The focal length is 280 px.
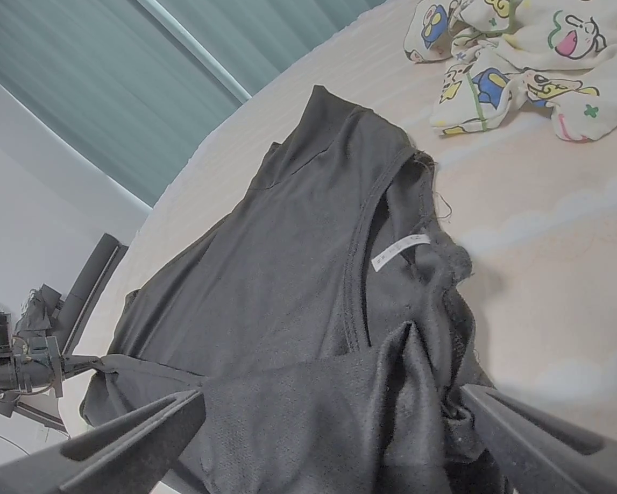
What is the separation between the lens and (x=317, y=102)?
0.993 ft

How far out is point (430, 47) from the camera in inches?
10.06

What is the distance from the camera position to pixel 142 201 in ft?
7.993

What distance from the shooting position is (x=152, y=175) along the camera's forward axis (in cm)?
220.0

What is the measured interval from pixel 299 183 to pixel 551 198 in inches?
8.77

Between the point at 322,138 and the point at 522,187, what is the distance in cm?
21.6

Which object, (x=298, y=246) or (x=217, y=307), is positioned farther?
(x=217, y=307)

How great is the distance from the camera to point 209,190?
59.4 cm

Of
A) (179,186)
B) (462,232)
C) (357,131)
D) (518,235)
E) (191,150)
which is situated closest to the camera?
(518,235)

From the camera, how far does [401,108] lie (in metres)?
0.261

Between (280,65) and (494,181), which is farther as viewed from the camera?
(280,65)

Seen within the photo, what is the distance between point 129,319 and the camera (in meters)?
0.426

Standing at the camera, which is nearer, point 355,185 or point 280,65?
point 355,185

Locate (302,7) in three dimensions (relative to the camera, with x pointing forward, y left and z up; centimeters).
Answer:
(114.6, 4.7, 119.8)

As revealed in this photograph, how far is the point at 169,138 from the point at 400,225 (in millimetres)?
2195

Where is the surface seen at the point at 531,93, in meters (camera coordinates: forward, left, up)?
(0.131, -0.139, 0.098)

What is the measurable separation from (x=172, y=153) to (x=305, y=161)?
209.7 cm

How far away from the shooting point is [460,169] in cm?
16.7

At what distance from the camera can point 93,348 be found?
1.969ft

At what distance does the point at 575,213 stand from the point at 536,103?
0.081 m

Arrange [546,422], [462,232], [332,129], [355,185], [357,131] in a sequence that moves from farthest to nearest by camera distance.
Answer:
[332,129], [357,131], [355,185], [462,232], [546,422]

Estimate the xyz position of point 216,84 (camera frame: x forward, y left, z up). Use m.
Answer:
(1.529, 0.568, 0.991)

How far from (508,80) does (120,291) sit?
91.0 cm
